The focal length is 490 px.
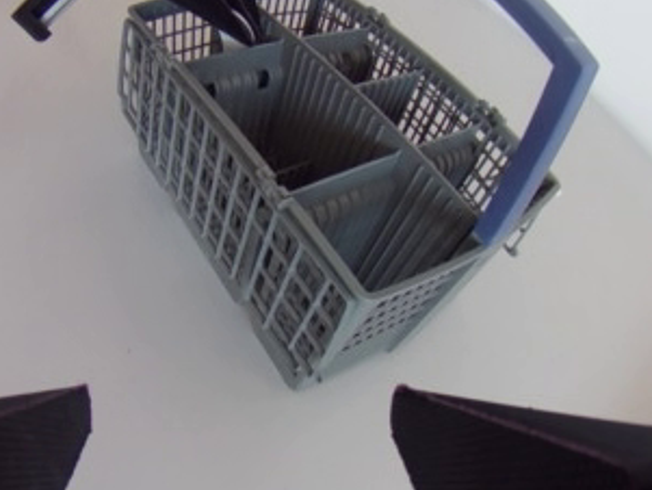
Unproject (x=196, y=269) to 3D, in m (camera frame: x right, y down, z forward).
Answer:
(-0.079, 0.015, 0.295)

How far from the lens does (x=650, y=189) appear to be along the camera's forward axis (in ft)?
1.709

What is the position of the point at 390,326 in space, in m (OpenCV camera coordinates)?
(0.032, 0.038, 0.233)

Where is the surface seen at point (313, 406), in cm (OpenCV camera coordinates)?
(-0.6, 9.0, 26.5)

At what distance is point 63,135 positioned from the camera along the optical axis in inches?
13.01

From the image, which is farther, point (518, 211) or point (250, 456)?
point (250, 456)

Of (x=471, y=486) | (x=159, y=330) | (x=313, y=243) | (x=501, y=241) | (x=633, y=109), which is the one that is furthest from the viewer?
(x=633, y=109)

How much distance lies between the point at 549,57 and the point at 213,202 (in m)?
0.168

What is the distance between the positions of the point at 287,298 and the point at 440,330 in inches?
5.64

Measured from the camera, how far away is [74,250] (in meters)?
0.279

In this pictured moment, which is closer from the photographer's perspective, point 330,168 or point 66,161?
point 330,168

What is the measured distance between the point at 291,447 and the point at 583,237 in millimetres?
333

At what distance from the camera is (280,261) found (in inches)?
8.18

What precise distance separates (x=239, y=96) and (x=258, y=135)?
0.038m

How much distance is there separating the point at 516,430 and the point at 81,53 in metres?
0.462

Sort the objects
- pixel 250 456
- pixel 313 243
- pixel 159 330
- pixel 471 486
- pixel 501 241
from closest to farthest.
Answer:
pixel 471 486
pixel 313 243
pixel 501 241
pixel 250 456
pixel 159 330

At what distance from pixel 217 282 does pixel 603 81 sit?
2.028ft

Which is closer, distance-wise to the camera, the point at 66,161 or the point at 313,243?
the point at 313,243

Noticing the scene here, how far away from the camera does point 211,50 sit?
1.003ft

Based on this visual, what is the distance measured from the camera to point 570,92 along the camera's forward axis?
0.475 ft

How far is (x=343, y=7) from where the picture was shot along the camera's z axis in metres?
0.314

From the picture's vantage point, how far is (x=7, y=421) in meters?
0.062

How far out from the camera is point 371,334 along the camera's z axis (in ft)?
0.751
